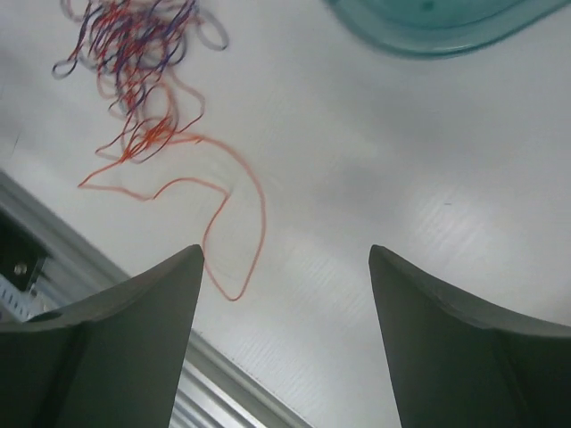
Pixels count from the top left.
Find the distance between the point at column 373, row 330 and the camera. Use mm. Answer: 322 mm
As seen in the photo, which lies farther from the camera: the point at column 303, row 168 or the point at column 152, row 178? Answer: the point at column 152, row 178
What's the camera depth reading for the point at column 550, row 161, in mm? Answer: 261 mm
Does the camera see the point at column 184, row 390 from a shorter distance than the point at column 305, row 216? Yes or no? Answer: no
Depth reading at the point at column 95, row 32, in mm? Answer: 354 mm
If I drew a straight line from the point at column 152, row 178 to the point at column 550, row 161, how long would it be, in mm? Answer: 356 mm
